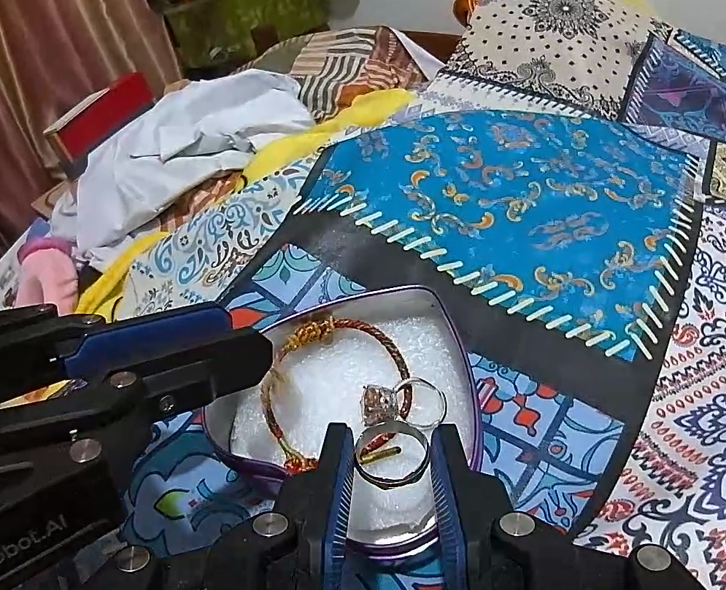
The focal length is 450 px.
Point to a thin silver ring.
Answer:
[428, 400]

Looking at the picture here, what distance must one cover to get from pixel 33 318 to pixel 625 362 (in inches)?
9.34

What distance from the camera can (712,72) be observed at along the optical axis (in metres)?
0.413

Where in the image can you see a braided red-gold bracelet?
[384,342]

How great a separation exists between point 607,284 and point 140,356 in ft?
0.664

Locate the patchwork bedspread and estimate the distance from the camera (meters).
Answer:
[545, 196], 0.242 meters

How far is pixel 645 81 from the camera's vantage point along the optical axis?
0.425 meters

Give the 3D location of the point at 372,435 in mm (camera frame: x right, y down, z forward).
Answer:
(3, 48, 148)

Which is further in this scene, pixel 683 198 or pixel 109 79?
pixel 109 79

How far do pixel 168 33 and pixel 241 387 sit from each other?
1.796 metres

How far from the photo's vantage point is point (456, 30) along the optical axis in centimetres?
136.0

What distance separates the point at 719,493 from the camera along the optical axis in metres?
0.095

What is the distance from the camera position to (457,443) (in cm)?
10.6

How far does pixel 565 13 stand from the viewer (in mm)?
436

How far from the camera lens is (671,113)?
16.47 inches

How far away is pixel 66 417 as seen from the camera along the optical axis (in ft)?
0.258

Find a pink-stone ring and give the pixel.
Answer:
(381, 400)

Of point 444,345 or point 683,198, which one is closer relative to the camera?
point 444,345

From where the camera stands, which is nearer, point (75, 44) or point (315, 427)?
point (315, 427)

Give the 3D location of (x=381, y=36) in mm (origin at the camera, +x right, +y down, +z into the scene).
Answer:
(34, -573, 880)

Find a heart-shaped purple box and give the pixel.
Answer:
[457, 349]

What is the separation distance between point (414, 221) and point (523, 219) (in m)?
0.061
